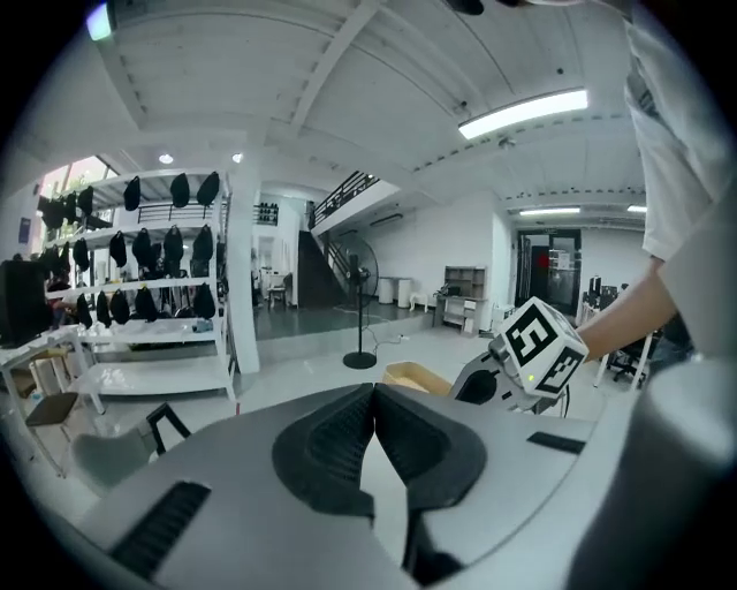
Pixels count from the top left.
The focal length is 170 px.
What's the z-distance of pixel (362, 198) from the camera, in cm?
Approx. 387.6 centimetres.
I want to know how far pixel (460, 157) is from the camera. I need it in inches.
Approx. 79.8 inches.
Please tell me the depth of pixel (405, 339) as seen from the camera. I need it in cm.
Approx. 296.7 centimetres.
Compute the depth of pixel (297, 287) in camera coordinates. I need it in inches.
Approx. 148.6 inches.
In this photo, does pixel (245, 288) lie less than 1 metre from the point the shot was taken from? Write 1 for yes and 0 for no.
0
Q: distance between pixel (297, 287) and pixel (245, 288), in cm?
Approx. 222.0 centimetres.
